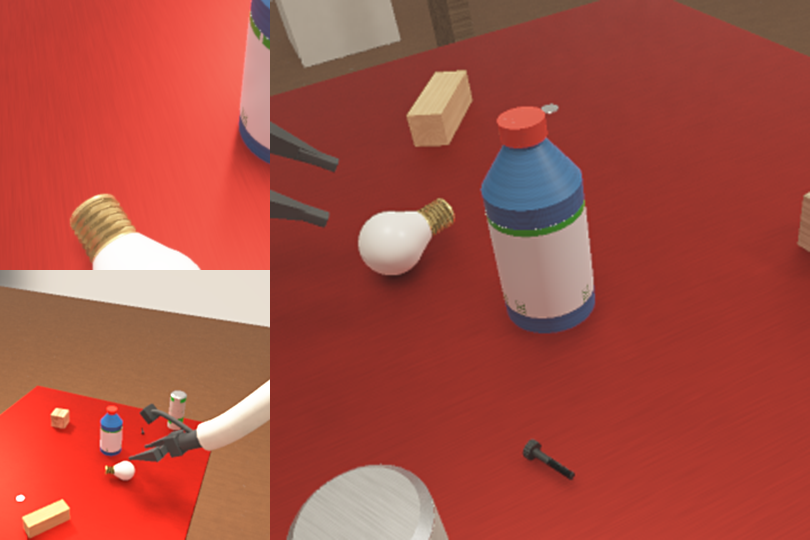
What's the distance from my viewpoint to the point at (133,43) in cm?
32.4cm.
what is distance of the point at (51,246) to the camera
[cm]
23.7cm.
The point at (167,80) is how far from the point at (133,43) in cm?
4.8cm.
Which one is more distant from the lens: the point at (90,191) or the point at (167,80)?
The point at (167,80).
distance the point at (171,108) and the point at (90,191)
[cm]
7.7cm.
